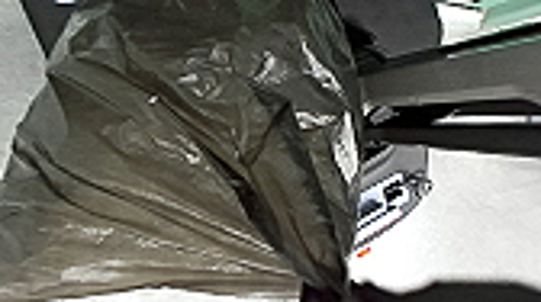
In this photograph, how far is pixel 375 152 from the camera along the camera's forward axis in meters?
0.492

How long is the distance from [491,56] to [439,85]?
3.6 cm

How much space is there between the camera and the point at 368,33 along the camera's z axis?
0.472 m

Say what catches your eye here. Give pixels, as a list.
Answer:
- trash bag [181,162]

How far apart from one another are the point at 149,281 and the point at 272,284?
0.066m

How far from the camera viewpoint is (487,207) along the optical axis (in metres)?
1.405

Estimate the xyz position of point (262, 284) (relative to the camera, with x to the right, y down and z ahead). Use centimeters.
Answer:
(-0.4, 6.5, 14.2)

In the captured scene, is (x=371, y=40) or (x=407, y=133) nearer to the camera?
(x=407, y=133)

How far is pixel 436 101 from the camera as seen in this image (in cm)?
21.9

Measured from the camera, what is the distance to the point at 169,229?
0.143m

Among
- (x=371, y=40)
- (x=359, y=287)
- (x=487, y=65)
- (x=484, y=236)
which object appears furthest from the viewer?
(x=484, y=236)

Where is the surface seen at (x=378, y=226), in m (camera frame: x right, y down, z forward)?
(0.178, 0.125, 0.479)

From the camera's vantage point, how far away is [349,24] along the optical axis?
502 millimetres

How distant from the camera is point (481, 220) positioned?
1.392 metres

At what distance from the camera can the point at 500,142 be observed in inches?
7.75

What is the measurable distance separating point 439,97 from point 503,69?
45mm

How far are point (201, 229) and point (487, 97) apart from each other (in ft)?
0.654

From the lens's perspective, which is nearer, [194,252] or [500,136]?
[194,252]
